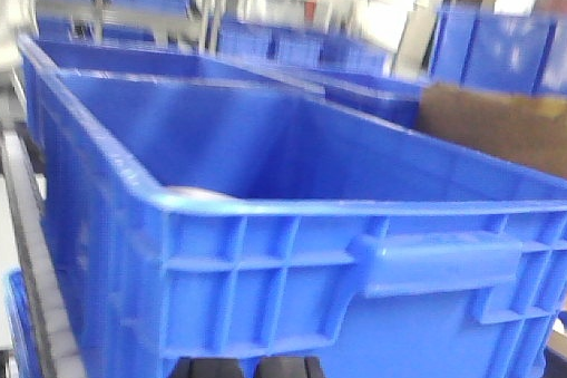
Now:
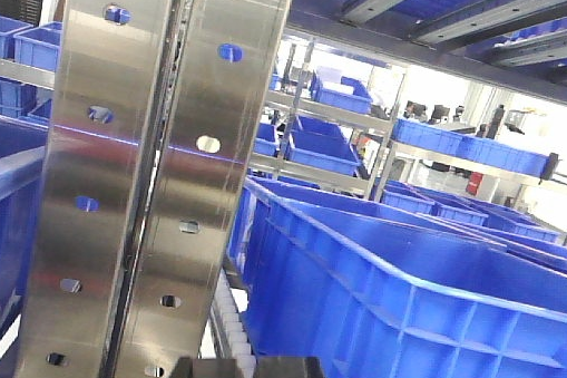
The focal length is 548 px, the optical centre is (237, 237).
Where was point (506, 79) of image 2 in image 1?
out of view
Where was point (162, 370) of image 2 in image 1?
out of view
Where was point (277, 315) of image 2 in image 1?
[72, 224]
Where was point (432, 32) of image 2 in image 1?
out of view
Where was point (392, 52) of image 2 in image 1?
out of view
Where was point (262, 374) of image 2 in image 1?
on the gripper
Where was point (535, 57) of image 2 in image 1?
out of view
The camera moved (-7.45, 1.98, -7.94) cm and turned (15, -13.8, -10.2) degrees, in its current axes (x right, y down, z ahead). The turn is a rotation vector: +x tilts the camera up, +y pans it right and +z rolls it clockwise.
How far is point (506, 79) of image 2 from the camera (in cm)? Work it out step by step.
In image 1: out of view, so can't triangulate
Depth by eye ≈ 105.9 cm
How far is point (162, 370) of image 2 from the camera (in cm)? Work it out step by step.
In image 1: out of view, so can't triangulate
Depth by eye ≈ 35.4 cm
